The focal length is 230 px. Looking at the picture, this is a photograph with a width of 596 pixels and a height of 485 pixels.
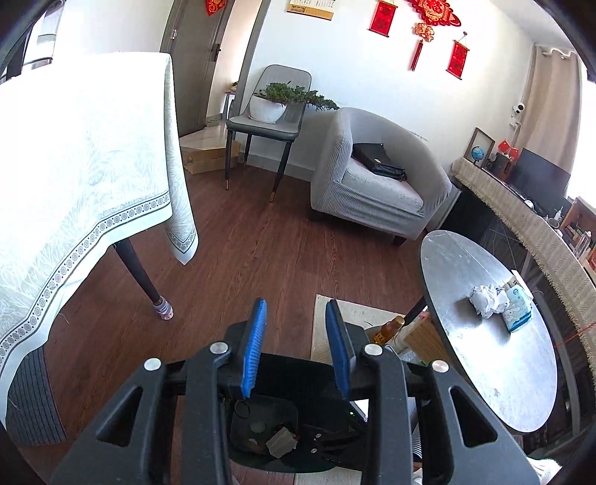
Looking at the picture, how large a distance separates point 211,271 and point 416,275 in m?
1.092

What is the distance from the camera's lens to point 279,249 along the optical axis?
41.84 inches

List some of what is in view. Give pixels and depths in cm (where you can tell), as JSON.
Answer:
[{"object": "blue tissue pack", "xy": [517, 309]}, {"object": "round table", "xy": [484, 373]}, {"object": "crumpled paper", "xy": [486, 298], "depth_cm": 23.8}]

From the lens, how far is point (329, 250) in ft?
3.786

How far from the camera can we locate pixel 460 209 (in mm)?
1391

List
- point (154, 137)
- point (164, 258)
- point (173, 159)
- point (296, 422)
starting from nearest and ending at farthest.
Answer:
1. point (154, 137)
2. point (173, 159)
3. point (296, 422)
4. point (164, 258)

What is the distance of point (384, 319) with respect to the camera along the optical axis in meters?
0.885

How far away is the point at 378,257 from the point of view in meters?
1.221

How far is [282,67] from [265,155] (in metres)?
0.700

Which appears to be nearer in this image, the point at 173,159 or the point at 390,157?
the point at 173,159

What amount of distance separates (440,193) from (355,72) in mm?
991

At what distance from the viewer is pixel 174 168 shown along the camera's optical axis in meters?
0.351

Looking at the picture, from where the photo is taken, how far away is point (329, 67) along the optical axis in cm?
119.9

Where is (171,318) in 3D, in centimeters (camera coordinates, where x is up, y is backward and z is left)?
(-23.7, -65.6, 41.6)

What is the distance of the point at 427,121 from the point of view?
4.274ft

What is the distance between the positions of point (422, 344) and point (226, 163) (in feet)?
4.306

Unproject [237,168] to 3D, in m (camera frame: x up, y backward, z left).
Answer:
(0.605, -1.643, 0.451)

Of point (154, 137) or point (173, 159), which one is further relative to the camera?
point (173, 159)
